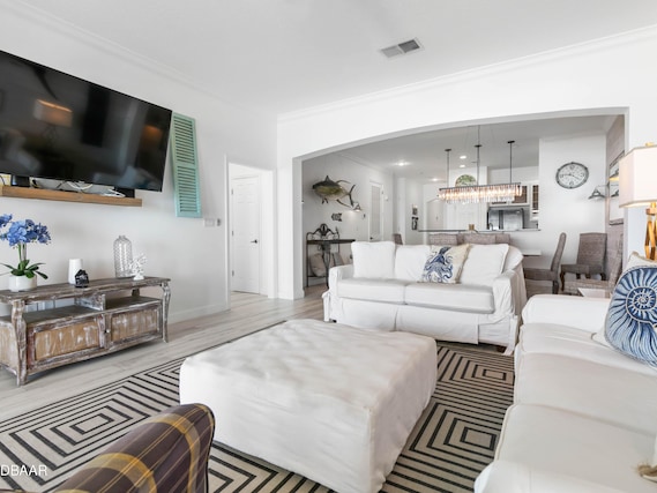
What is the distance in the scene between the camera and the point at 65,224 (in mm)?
3023

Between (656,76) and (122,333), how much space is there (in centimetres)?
507

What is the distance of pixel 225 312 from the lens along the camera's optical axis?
446 centimetres

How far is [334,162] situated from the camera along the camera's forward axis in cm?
740

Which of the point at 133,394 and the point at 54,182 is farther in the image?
the point at 54,182

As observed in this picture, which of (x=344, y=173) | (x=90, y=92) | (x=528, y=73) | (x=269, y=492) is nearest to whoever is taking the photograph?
(x=269, y=492)

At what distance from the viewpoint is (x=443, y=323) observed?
322cm

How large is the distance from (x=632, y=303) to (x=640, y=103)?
8.77 feet

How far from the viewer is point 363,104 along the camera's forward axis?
15.1ft

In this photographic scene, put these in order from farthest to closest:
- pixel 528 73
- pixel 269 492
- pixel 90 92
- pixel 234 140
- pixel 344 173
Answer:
pixel 344 173
pixel 234 140
pixel 528 73
pixel 90 92
pixel 269 492

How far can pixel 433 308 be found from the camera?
3290mm

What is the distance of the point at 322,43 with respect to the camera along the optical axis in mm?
3271

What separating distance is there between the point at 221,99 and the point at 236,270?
2.81 m

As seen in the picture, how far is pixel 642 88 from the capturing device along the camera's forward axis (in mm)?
3198

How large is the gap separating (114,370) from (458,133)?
5.90 meters

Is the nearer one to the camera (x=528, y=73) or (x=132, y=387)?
(x=132, y=387)

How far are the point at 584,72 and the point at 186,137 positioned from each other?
4.10 meters

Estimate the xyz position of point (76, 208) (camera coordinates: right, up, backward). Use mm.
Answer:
(-2216, 336, -3094)

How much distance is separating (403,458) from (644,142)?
3.46 m

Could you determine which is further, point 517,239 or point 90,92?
point 517,239

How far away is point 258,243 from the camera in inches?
227

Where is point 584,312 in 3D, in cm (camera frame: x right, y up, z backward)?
(142, -36, -199)

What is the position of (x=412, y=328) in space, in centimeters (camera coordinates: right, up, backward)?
(80, -78, -340)
